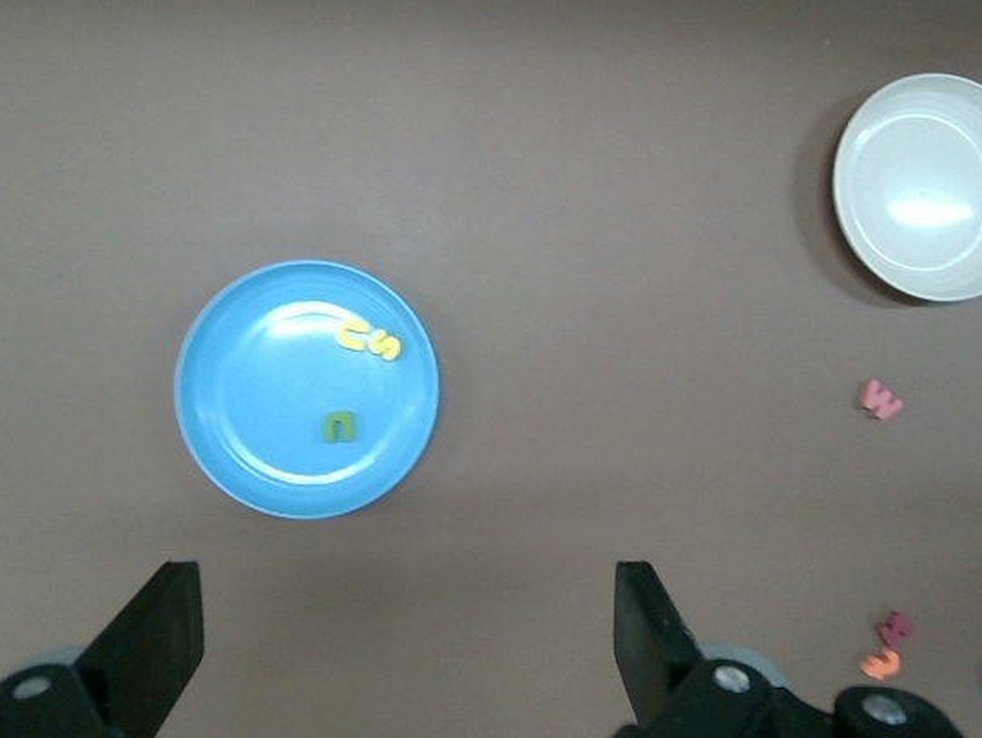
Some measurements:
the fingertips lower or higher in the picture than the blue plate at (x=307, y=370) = lower
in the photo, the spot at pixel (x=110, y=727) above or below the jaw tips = below
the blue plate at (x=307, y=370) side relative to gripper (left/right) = left
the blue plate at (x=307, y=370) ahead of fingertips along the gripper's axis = 391 millimeters
